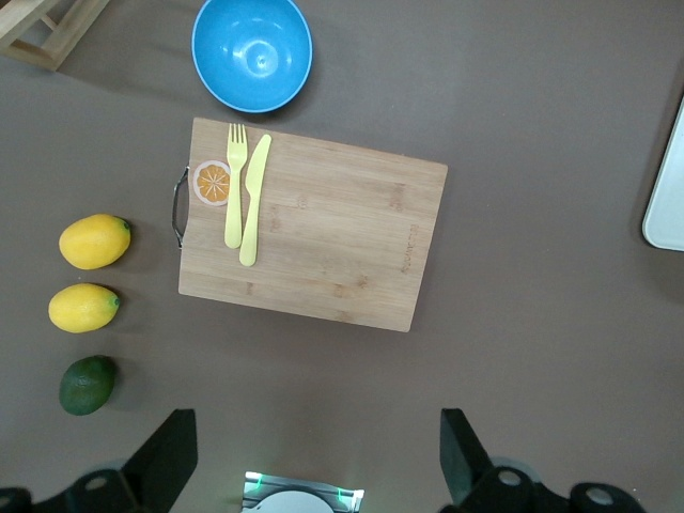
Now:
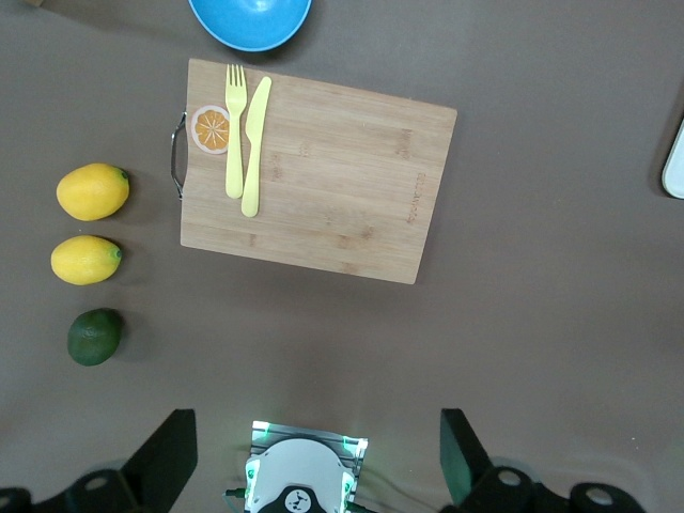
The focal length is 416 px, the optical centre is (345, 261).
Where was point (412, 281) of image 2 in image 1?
[406, 329]
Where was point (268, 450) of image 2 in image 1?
[261, 503]
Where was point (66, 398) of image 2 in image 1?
[53, 448]
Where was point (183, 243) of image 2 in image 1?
[181, 291]
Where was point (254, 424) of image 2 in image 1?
[247, 475]
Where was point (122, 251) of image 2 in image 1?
[120, 299]
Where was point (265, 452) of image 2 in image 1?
[257, 505]
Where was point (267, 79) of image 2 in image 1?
[267, 137]
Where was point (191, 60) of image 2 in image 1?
[196, 119]
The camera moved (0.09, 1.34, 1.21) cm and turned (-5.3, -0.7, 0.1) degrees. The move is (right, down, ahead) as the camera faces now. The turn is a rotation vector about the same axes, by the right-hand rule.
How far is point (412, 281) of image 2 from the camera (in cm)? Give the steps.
Match in image 1: (406, 329)
Lens distortion: small
Without the rotation = (406, 329) rotated by (5.3, 0.7, -0.1) degrees = (411, 290)
Shift in y = 290 − 281 = 9 px, too small to triangulate
Estimated depth ≈ 57.9 cm
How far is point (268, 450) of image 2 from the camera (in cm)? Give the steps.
Match in image 1: (261, 503)
Lens distortion: small
Without the rotation = (261, 503) rotated by (5.3, 0.7, -0.1) degrees = (270, 454)
Shift in y = 454 − 450 = 4 px, too small to triangulate
Estimated depth ≈ 68.3 cm
